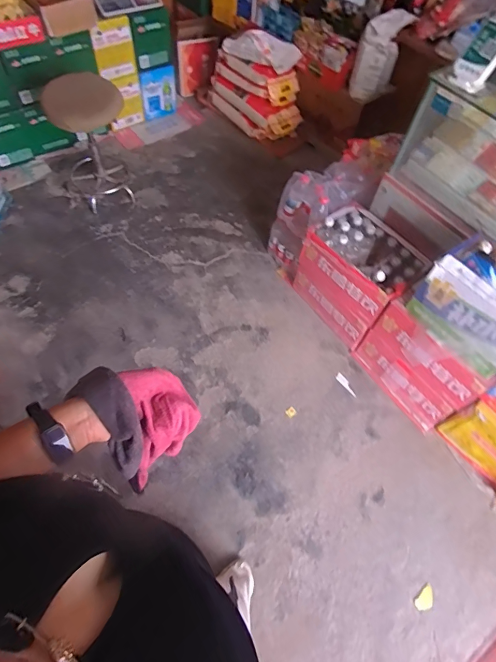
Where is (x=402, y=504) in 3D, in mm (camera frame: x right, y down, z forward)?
(511, 572, 1338)

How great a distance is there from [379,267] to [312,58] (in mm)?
1173

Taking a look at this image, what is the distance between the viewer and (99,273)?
1.702 m

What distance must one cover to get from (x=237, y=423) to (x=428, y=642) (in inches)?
32.87

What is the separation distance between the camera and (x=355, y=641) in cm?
116.5

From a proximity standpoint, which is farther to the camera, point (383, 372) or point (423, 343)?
point (383, 372)

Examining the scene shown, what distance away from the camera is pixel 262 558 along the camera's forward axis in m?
1.245

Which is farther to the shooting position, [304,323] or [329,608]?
[304,323]

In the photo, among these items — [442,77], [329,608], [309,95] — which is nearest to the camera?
[442,77]

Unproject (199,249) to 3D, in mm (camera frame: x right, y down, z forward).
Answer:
(-218, -371, 1808)

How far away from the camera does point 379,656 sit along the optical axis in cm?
114.4

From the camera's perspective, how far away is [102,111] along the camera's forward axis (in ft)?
4.914

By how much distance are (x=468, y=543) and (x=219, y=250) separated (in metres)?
1.430

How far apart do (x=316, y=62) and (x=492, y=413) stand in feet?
5.538

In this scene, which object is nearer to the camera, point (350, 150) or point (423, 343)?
point (423, 343)

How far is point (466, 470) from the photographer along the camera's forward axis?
1381 millimetres

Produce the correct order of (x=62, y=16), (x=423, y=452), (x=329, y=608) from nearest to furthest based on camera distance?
(x=329, y=608) → (x=423, y=452) → (x=62, y=16)

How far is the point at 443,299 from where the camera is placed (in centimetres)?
116.1

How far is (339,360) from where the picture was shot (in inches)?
62.75

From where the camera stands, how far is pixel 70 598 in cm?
23.2

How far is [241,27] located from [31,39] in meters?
1.024

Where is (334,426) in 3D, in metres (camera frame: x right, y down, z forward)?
(0.311, 0.344, 1.456)

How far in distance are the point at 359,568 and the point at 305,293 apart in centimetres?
99.7
